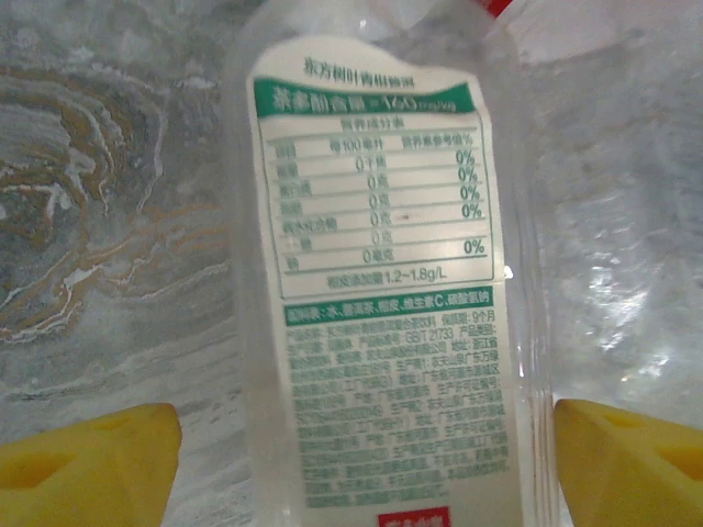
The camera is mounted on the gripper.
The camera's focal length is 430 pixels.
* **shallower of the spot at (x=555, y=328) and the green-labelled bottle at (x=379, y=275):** The green-labelled bottle at (x=379, y=275).
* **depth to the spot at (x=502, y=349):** 75 mm.
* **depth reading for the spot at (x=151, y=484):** 82 mm.
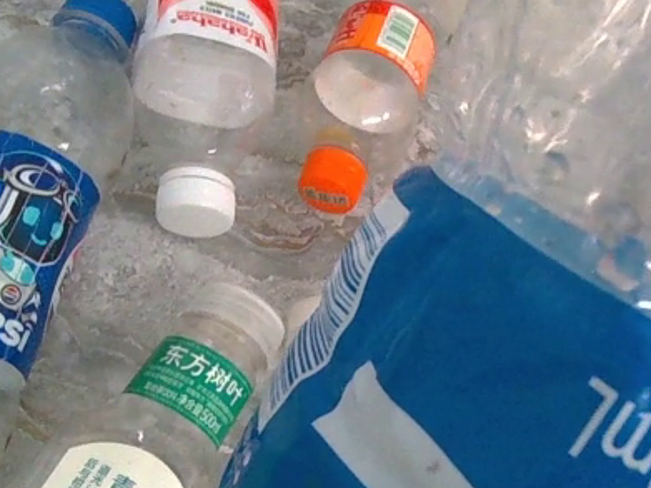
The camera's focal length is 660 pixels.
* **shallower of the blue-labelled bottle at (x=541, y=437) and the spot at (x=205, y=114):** The blue-labelled bottle at (x=541, y=437).
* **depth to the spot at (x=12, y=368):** 228 mm.
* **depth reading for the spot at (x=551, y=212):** 62 mm.
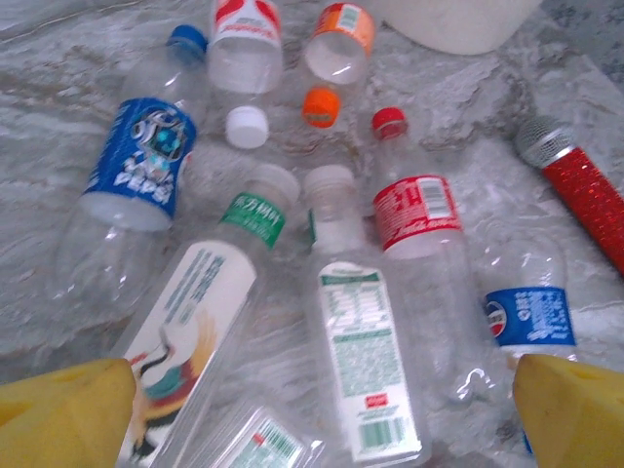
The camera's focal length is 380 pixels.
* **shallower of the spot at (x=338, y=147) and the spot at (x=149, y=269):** The spot at (x=149, y=269).
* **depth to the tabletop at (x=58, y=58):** 324 mm.
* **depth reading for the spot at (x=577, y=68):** 484 mm.
